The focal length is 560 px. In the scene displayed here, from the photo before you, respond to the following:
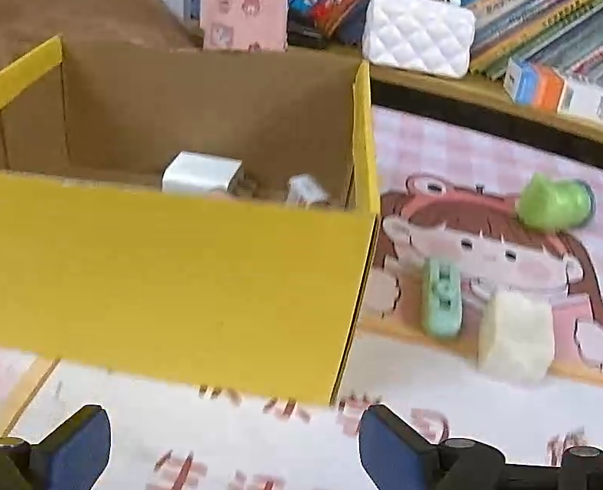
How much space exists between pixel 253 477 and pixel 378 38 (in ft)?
1.681

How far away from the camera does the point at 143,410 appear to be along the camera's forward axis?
0.271 metres

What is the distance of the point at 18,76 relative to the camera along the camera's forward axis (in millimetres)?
342

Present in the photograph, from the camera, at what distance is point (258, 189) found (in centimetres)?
44.7

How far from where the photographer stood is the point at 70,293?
254 millimetres

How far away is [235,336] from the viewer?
10.30 inches

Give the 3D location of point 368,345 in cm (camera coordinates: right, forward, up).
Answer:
(4.0, 33.2, -5.8)

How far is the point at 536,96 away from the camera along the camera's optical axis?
606mm

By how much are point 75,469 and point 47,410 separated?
0.601ft

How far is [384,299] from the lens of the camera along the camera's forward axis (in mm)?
367

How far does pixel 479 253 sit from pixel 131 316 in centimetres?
27.5

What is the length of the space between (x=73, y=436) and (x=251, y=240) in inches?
5.22

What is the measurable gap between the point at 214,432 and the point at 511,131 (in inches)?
20.95

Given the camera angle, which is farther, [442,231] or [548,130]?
[548,130]

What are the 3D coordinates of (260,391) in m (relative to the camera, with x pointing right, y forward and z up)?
(-0.020, 0.286, -0.075)

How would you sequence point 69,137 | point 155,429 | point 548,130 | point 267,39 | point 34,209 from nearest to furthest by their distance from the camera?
point 34,209 → point 155,429 → point 69,137 → point 267,39 → point 548,130

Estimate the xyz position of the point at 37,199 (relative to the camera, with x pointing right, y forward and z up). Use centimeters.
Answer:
(-11.1, 22.3, 2.0)

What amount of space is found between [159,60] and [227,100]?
2.33 inches

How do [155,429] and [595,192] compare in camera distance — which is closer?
[155,429]

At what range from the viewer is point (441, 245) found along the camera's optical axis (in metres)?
0.426

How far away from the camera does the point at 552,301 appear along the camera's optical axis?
388 mm

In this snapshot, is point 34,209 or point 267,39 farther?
point 267,39

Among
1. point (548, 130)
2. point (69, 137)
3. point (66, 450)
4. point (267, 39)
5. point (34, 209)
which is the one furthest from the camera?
point (548, 130)
